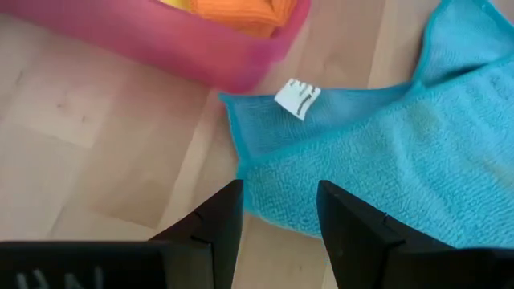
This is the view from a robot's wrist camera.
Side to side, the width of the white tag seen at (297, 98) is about 21 millimeters.
